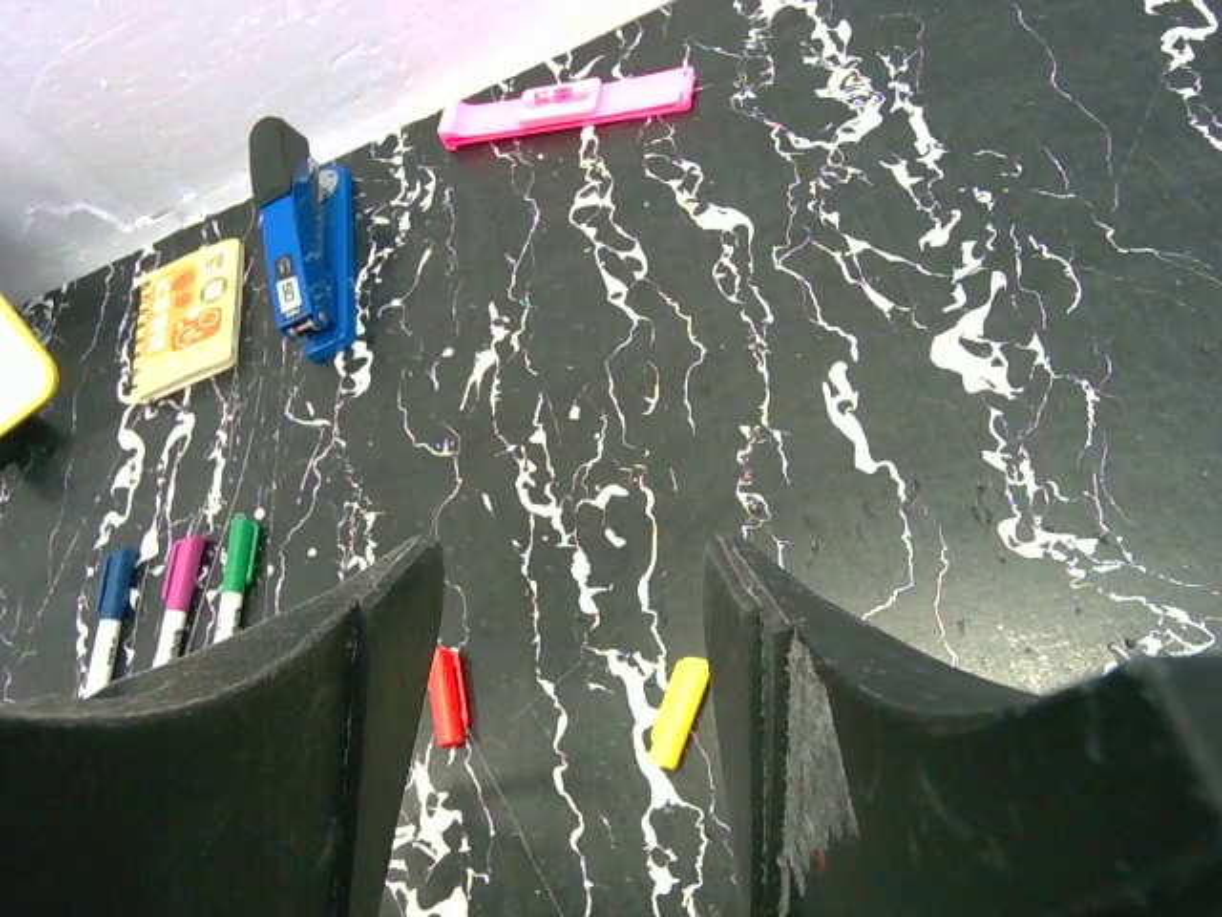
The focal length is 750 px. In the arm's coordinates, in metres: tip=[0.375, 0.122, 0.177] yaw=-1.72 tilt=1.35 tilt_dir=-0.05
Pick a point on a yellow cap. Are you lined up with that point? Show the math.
Yellow cap: pixel (678, 711)
Where the gripper would land if it went straight down: (748, 678)
Offset right in the picture ≈ -0.026 m
Offset up in the picture ≈ -0.012 m
Picture right, in the arm's axes = (cos(yaw), sin(yaw)) = (cos(-1.72), sin(-1.72)) = (-0.149, -0.989)
Picture up, in the arm's axes = (-sin(yaw), cos(yaw)) = (0.989, -0.149)
Move = offset right × picture right + offset up × picture up = -0.026 × (-0.149, -0.989) + (-0.012) × (0.989, -0.149) = (-0.008, 0.028) m
Goal = tip + move = (0.375, 0.122) + (-0.008, 0.028) = (0.367, 0.150) m
Length of the move = √((-0.008)² + 0.028²) = 0.029 m
Lined up (within 0.02 m)? 0.029 ≥ 0.02, so no
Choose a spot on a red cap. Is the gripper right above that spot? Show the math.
Red cap: pixel (447, 696)
Where the gripper would land if it went straight down: (748, 678)
Offset right in the picture ≈ -0.126 m
Offset up in the picture ≈ -0.001 m
Picture right, in the arm's axes = (cos(yaw), sin(yaw)) = (cos(-1.72), sin(-1.72)) = (-0.149, -0.989)
Picture up, in the arm's axes = (-sin(yaw), cos(yaw)) = (0.989, -0.149)
Move = offset right × picture right + offset up × picture up = -0.126 × (-0.149, -0.989) + (-0.001) × (0.989, -0.149) = (0.018, 0.125) m
Goal = tip + move = (0.375, 0.122) + (0.018, 0.125) = (0.393, 0.247) m
Length of the move = √(0.018² + 0.125²) = 0.126 m
Lined up (within 0.02 m)? 0.126 ≥ 0.02, so no
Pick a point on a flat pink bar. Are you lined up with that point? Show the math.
Flat pink bar: pixel (568, 107)
Where the gripper would land if it went straight down: (748, 678)
Offset right in the picture ≈ -0.072 m
Offset up in the picture ≈ 0.320 m
Picture right, in the arm's axes = (cos(yaw), sin(yaw)) = (cos(-1.72), sin(-1.72)) = (-0.149, -0.989)
Picture up, in the arm's axes = (-sin(yaw), cos(yaw)) = (0.989, -0.149)
Move = offset right × picture right + offset up × picture up = -0.072 × (-0.149, -0.989) + 0.320 × (0.989, -0.149) = (0.327, 0.024) m
Goal = tip + move = (0.375, 0.122) + (0.327, 0.024) = (0.702, 0.146) m
Length of the move = √(0.327² + 0.024²) = 0.328 m
Lined up (within 0.02 m)? 0.328 ≥ 0.02, so no
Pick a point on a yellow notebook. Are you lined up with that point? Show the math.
Yellow notebook: pixel (188, 319)
Where the gripper would land if it went straight down: (748, 678)
Offset right in the picture ≈ -0.339 m
Offset up in the picture ≈ 0.244 m
Picture right, in the arm's axes = (cos(yaw), sin(yaw)) = (cos(-1.72), sin(-1.72)) = (-0.149, -0.989)
Picture up, in the arm's axes = (-sin(yaw), cos(yaw)) = (0.989, -0.149)
Move = offset right × picture right + offset up × picture up = -0.339 × (-0.149, -0.989) + 0.244 × (0.989, -0.149) = (0.292, 0.299) m
Goal = tip + move = (0.375, 0.122) + (0.292, 0.299) = (0.667, 0.421) m
Length of the move = √(0.292² + 0.299²) = 0.418 m
Lined up (within 0.02 m)? 0.418 ≥ 0.02, so no
